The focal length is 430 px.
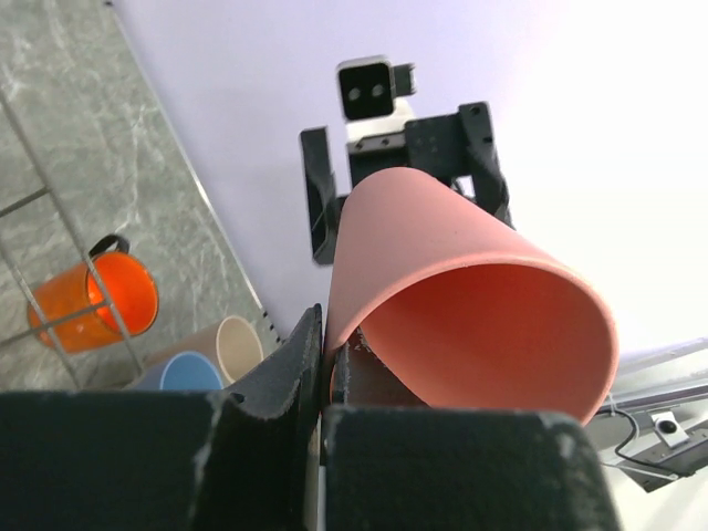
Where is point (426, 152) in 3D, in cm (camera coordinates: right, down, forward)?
(5.4, -8.5, 31.8)

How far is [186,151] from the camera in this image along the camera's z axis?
0.82 meters

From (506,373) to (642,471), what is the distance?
0.67 m

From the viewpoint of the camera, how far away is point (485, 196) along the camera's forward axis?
259 millimetres

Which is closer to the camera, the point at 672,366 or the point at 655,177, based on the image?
the point at 655,177

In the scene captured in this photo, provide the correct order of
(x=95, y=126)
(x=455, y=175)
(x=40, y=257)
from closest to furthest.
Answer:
(x=455, y=175) → (x=40, y=257) → (x=95, y=126)

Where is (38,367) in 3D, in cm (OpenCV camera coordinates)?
(-30.3, 9.6, 41.3)

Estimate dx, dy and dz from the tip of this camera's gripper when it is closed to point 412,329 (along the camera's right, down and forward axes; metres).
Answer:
(0.033, 0.010, 0.047)

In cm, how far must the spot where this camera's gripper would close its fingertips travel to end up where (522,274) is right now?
7.1

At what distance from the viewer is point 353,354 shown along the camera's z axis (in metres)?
0.10

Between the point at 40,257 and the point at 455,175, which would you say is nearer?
the point at 455,175

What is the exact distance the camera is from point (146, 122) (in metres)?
0.69

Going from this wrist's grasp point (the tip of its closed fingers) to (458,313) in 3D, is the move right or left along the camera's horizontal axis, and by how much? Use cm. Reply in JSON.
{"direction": "right", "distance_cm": 5.2}

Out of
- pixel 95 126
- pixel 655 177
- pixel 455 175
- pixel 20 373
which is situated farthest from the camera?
pixel 655 177

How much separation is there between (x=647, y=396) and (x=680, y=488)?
0.35 meters

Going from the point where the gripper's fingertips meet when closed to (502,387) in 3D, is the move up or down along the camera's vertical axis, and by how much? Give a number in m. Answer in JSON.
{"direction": "down", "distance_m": 0.024}

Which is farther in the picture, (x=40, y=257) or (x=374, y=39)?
(x=374, y=39)

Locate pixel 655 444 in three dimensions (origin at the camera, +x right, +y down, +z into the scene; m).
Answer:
(0.550, 0.319, 0.776)

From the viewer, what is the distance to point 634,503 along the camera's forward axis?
959 mm

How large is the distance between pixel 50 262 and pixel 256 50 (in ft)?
1.59

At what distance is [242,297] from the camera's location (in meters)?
0.78

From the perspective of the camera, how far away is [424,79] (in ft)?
2.31

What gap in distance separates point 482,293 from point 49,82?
0.61 metres

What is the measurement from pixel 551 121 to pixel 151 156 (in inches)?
25.33

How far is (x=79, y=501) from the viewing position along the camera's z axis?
0.095ft

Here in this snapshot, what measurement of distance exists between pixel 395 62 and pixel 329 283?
16.21 inches

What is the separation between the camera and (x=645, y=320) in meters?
0.80
